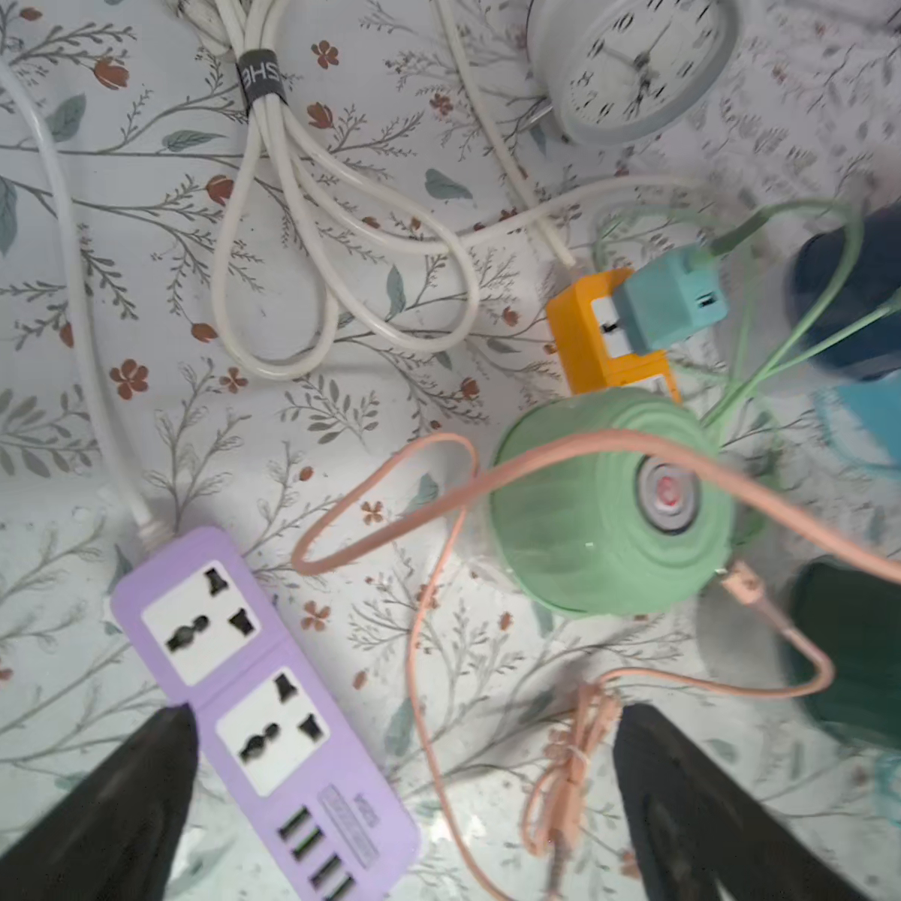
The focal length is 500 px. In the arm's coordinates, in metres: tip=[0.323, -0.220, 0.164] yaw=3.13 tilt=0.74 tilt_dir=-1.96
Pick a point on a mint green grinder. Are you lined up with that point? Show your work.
Mint green grinder: pixel (607, 499)
Spot straight below the gripper: (315, 629)
Error right in the picture: about 0.079 m
Error up in the picture: about 0.049 m
Picture right, in the arm's axes = (cos(yaw), sin(yaw)) = (cos(3.13), sin(3.13)) = (-1.000, 0.012)
Picture up, in the arm's axes = (-sin(yaw), cos(yaw)) = (-0.012, -1.000)
Move = error right * picture right + error up * picture up = 0.079 * (-1.000, 0.012) + 0.049 * (-0.012, -1.000) = (-0.080, -0.048) m
Goal = tip + move = (0.323, -0.220) + (-0.080, -0.048) = (0.243, -0.268) m
Distance to move = sqrt((-0.080)^2 + (-0.048)^2) = 0.093 m
Lined up (within 0.02 m)? 0.093 >= 0.02, so no
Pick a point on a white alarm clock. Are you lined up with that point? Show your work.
White alarm clock: pixel (630, 71)
Spot straight below the gripper: (315, 629)
Error right in the picture: about 0.151 m
Error up in the picture: about 0.276 m
Picture right, in the arm's axes = (cos(yaw), sin(yaw)) = (cos(3.13), sin(3.13)) = (-1.000, 0.012)
Picture up, in the arm's axes = (-sin(yaw), cos(yaw)) = (-0.012, -1.000)
Move = error right * picture right + error up * picture up = 0.151 * (-1.000, 0.012) + 0.276 * (-0.012, -1.000) = (-0.154, -0.274) m
Goal = tip + move = (0.323, -0.220) + (-0.154, -0.274) = (0.169, -0.494) m
Distance to move = sqrt((-0.154)^2 + (-0.274)^2) = 0.314 m
Lined up (within 0.02 m)? 0.314 >= 0.02, so no
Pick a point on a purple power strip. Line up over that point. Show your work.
Purple power strip: pixel (263, 702)
Spot straight below the gripper: (315, 629)
Error right in the picture: about -0.023 m
Error up in the picture: about -0.022 m
Picture right, in the arm's axes = (cos(yaw), sin(yaw)) = (cos(3.13), sin(3.13)) = (-1.000, 0.012)
Picture up, in the arm's axes = (-sin(yaw), cos(yaw)) = (-0.012, -1.000)
Move = error right * picture right + error up * picture up = -0.023 * (-1.000, 0.012) + (-0.022) * (-0.012, -1.000) = (0.023, 0.022) m
Goal = tip + move = (0.323, -0.220) + (0.023, 0.022) = (0.346, -0.198) m
Distance to move = sqrt(0.023^2 + 0.022^2) = 0.032 m
Lined up before the move (within 0.02 m)? 0.032 >= 0.02, so no
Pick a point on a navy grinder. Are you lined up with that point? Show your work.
Navy grinder: pixel (889, 281)
Spot straight below the gripper: (315, 629)
Error right in the picture: about 0.281 m
Error up in the picture: about 0.165 m
Picture right, in the arm's axes = (cos(yaw), sin(yaw)) = (cos(3.13), sin(3.13)) = (-1.000, 0.012)
Picture up, in the arm's axes = (-sin(yaw), cos(yaw)) = (-0.012, -1.000)
Move = error right * picture right + error up * picture up = 0.281 * (-1.000, 0.012) + 0.165 * (-0.012, -1.000) = (-0.283, -0.162) m
Goal = tip + move = (0.323, -0.220) + (-0.283, -0.162) = (0.040, -0.382) m
Distance to move = sqrt((-0.283)^2 + (-0.162)^2) = 0.326 m
Lined up (within 0.02 m)? 0.326 >= 0.02, so no
